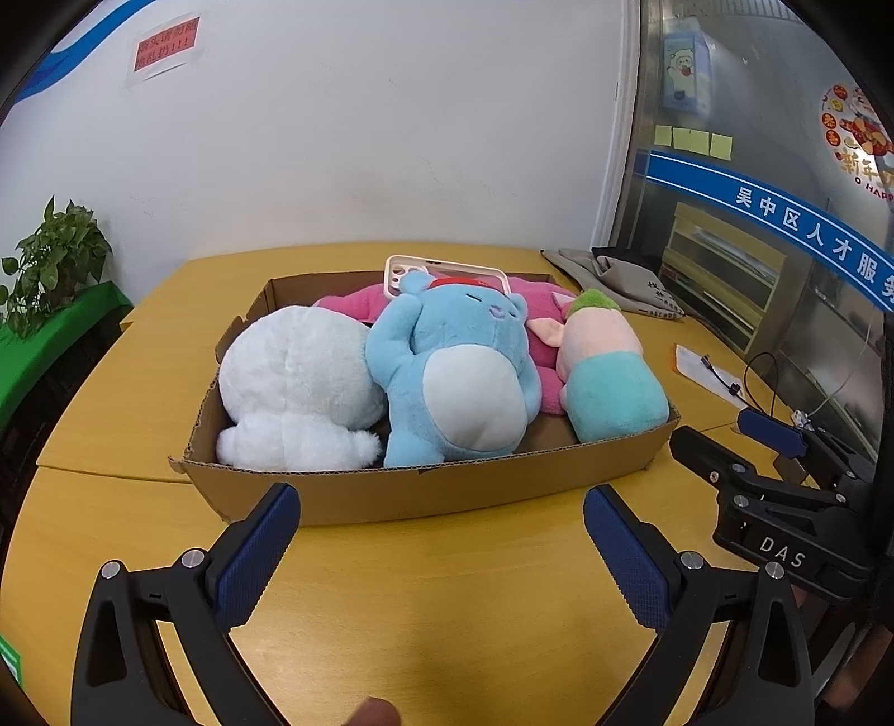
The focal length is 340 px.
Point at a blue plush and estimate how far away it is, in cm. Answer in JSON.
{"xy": [463, 380], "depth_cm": 26.2}
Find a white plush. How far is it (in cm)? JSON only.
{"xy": [302, 391], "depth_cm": 24.9}
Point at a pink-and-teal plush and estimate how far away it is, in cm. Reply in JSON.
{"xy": [609, 374], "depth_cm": 29.9}
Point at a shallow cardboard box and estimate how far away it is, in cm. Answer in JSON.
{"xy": [424, 491], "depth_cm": 24.4}
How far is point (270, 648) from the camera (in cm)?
17.1
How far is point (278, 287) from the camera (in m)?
0.472
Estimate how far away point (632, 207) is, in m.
0.929
